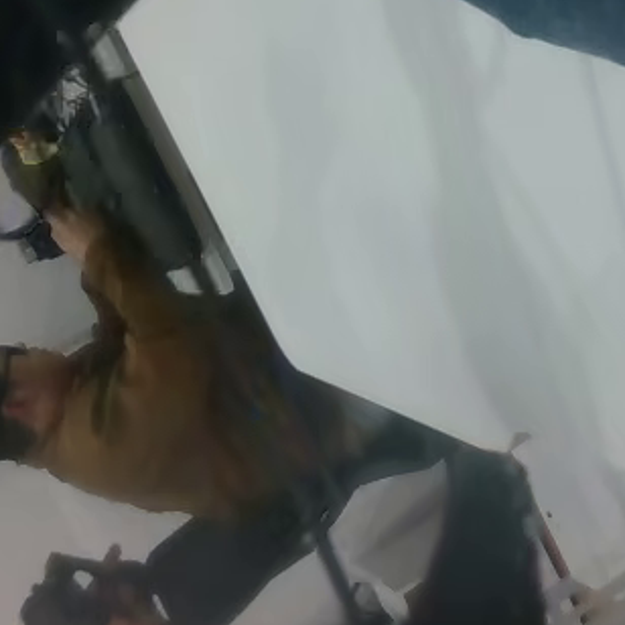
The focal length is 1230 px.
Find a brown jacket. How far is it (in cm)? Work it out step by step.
Pixel: (175, 410)
Edge pixels: (135, 504), (241, 315)
Apparent size = √((241 - 135)² + (504 - 315)²) = 217 px
Actual size ≈ 42.2 cm
Depth = focal length × actual size / apparent size = 1230 × 42.2 / 217 = 239.2 cm
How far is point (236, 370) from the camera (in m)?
2.24
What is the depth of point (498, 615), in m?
0.09
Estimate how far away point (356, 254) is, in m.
0.70
